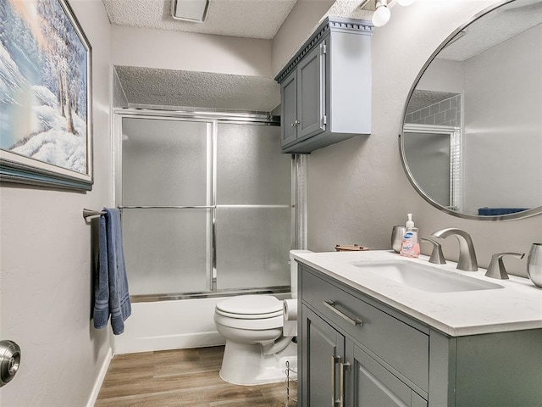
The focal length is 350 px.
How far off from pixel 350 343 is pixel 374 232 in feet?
3.04

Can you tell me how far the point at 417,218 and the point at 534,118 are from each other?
621 millimetres

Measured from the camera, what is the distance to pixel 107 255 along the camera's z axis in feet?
6.05

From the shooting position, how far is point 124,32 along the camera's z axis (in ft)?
8.46

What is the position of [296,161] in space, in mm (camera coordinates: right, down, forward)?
(224, -364, 2998)

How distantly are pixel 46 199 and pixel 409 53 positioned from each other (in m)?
1.63

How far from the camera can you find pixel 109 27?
8.24 ft

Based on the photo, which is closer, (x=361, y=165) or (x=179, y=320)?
(x=361, y=165)

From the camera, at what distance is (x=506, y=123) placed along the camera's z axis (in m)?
1.14

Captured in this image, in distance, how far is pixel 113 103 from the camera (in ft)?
8.48

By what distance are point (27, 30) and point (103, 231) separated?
1.10m

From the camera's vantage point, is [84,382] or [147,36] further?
[147,36]

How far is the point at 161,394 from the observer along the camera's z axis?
2.04 meters

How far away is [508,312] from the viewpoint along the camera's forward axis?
731 mm

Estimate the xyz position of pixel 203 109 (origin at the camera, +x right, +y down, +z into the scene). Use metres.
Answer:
(-0.72, -1.00, 3.70)

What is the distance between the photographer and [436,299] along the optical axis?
0.81 meters

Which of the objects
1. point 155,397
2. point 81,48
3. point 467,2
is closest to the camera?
point 467,2

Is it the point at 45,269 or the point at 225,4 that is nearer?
the point at 45,269

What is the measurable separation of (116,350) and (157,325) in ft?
1.09

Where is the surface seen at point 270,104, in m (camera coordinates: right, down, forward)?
(0.00, -1.03, 3.60)

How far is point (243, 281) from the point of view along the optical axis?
293cm

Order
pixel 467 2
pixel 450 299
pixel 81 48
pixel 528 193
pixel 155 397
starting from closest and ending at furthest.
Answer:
pixel 450 299, pixel 528 193, pixel 467 2, pixel 81 48, pixel 155 397

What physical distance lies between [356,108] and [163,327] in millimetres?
2139
